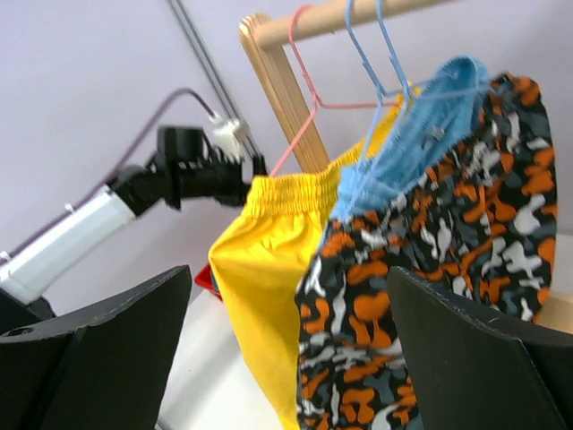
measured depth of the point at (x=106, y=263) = 83.9 cm
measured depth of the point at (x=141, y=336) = 9.9 cm
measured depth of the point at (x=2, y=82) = 65.2 cm
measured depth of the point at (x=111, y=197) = 47.6 cm
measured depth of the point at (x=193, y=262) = 100.5 cm
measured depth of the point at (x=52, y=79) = 70.7 cm
